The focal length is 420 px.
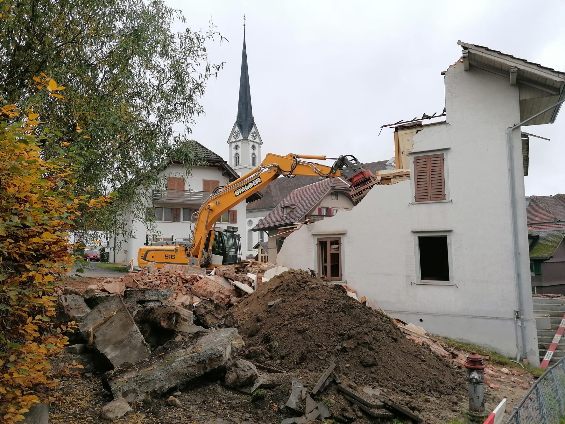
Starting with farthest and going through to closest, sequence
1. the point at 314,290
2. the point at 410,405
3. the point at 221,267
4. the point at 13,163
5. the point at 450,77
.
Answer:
the point at 221,267 > the point at 450,77 > the point at 314,290 > the point at 410,405 > the point at 13,163

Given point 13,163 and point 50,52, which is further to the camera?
point 50,52

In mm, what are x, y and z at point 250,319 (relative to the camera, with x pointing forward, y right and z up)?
(9289, -712, -2384)

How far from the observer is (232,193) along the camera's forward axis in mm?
13898

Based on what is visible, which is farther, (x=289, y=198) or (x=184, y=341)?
(x=289, y=198)

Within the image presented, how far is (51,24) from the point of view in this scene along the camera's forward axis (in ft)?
22.8

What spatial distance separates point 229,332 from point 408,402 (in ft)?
9.60

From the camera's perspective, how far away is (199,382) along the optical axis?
5.97 metres

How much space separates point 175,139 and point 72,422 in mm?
5422

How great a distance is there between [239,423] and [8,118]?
182 inches

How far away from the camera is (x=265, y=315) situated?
9.08 m

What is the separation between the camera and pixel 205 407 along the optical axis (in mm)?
5418

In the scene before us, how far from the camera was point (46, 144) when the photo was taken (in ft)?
18.1

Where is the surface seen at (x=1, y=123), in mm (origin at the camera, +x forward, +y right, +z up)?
(2742, -1850, 582)

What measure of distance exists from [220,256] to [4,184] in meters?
12.6

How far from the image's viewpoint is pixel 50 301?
3256 mm

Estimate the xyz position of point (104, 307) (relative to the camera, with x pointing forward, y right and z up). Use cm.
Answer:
(666, -284, -153)

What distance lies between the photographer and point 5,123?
110 inches

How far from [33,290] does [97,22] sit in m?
6.20

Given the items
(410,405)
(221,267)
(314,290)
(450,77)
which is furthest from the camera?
(221,267)

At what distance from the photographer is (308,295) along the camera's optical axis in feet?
30.2

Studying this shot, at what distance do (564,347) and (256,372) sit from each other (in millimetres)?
8500
